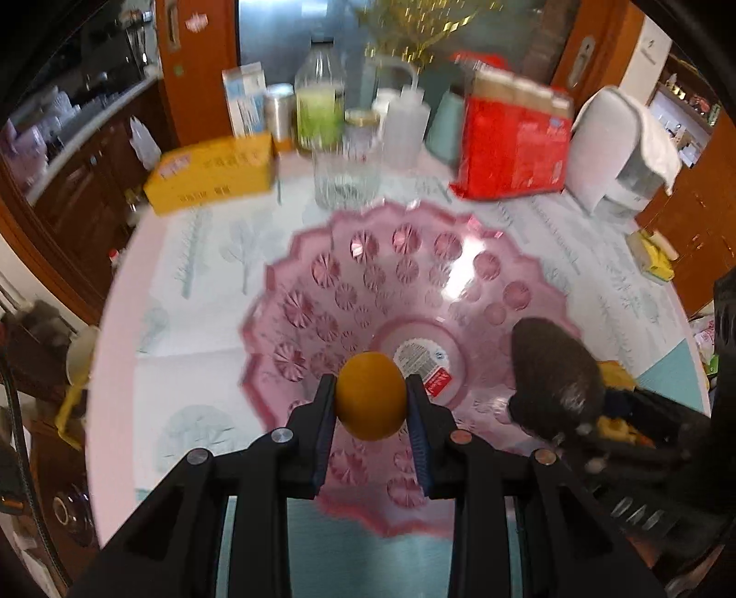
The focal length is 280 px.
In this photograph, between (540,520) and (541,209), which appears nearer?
(540,520)

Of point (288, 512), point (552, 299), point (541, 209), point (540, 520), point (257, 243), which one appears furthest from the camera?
point (541, 209)

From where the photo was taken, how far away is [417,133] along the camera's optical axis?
14.04 inches

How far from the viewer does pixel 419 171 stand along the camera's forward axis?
1.321ft

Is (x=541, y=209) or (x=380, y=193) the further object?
(x=541, y=209)

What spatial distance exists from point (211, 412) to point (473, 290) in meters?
0.268

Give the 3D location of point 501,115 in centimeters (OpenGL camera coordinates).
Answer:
(17.6, 25.7, -27.3)

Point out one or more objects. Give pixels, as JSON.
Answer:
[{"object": "pink glass bowl", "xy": [322, 294]}]

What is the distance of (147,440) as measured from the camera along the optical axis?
18.1 cm

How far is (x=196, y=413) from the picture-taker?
0.668ft

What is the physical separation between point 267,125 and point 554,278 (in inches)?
18.63

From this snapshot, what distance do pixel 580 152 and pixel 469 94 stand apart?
0.337 metres

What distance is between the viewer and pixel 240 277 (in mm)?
274

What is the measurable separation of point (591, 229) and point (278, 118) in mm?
601

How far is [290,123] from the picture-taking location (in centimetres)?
34.5

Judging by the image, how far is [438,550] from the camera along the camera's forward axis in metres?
0.169

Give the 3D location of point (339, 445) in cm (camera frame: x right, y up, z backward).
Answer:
(-1.9, -9.3, -18.1)

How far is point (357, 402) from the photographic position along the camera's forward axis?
0.337 ft
